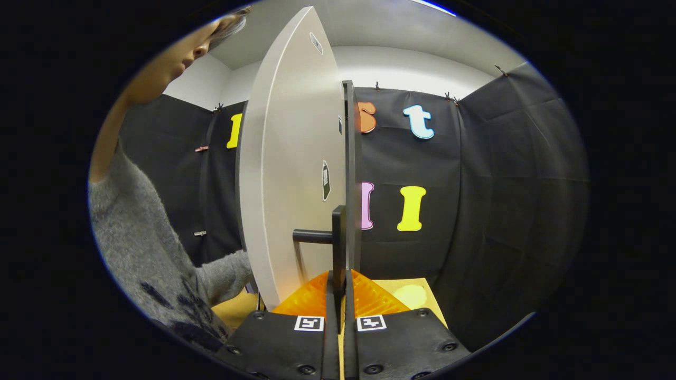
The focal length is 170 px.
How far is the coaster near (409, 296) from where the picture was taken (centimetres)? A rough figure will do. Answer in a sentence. The coaster near (409, 296) has a depth from the camera of 57 centimetres.
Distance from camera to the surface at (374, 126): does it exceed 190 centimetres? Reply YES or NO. NO
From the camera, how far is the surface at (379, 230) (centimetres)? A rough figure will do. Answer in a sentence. Seen from the camera, the surface at (379, 230) lies at a depth of 92 centimetres.
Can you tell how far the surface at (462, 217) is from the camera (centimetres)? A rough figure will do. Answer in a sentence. The estimated depth of the surface at (462, 217) from the camera is 80 centimetres.
